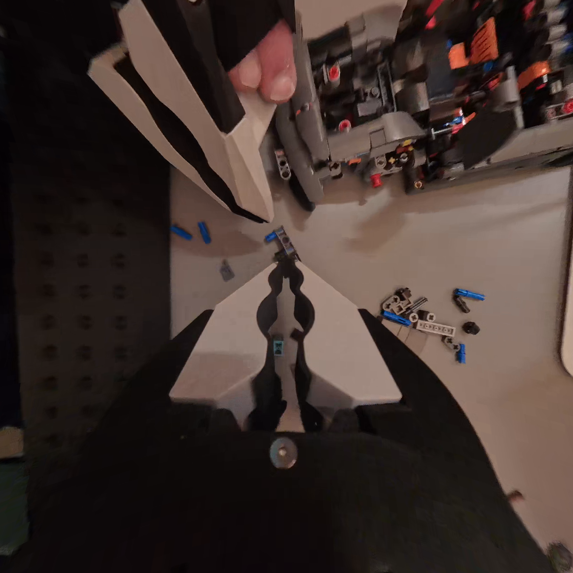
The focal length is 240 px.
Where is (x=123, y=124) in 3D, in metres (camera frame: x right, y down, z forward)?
(-0.108, -0.108, 0.160)

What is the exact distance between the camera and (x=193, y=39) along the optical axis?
72 millimetres

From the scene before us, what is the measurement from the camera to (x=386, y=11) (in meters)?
0.135

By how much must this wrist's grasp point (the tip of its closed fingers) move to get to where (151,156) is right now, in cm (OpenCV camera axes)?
(-9.4, -7.5, 1.4)

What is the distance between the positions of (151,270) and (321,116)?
0.498 feet

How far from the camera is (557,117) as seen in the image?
141 mm

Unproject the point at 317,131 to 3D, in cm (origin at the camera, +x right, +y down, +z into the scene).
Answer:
(1.9, -9.5, 14.7)

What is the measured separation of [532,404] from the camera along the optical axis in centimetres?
20.8

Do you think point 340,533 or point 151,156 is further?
point 151,156

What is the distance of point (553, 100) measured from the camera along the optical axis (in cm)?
14.4

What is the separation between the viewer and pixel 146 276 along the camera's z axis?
0.170m

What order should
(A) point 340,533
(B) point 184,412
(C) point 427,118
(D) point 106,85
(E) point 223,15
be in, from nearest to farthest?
(A) point 340,533, (B) point 184,412, (E) point 223,15, (D) point 106,85, (C) point 427,118

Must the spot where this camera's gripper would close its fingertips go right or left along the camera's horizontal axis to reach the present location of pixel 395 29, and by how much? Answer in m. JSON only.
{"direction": "right", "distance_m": 0.062}

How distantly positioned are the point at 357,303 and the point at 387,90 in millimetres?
145

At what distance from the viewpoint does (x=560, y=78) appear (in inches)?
5.41

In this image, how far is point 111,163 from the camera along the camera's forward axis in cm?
16.1

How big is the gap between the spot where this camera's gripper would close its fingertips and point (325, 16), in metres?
0.191

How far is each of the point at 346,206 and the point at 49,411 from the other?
10.35 inches

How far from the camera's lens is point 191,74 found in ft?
0.266

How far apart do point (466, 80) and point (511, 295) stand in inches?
6.44

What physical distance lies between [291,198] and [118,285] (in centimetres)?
14.0

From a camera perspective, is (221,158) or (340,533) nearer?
(340,533)

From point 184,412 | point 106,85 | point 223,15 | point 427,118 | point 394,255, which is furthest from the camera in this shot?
point 394,255

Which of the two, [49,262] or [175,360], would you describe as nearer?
[175,360]

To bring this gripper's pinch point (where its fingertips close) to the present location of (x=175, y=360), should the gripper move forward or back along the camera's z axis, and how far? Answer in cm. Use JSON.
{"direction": "back", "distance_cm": 7.9}

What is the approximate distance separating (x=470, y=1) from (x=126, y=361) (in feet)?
1.063

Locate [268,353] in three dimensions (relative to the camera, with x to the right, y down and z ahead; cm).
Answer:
(-0.6, 2.1, 7.6)
